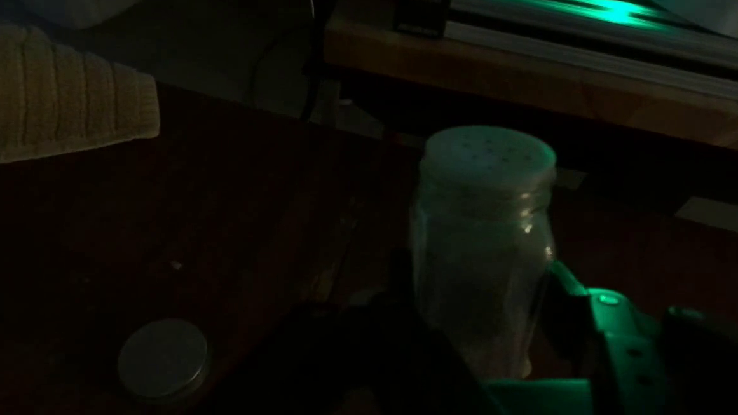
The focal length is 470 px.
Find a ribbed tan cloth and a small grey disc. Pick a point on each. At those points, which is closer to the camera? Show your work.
Ribbed tan cloth: at (56, 100), depth ≈ 35.2 cm
Small grey disc: at (163, 360), depth ≈ 24.0 cm
Compare the depths: 24.0 < 35.2
Closer: small grey disc
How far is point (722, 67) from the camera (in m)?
0.334
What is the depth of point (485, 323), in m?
0.144
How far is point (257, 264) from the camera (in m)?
0.296
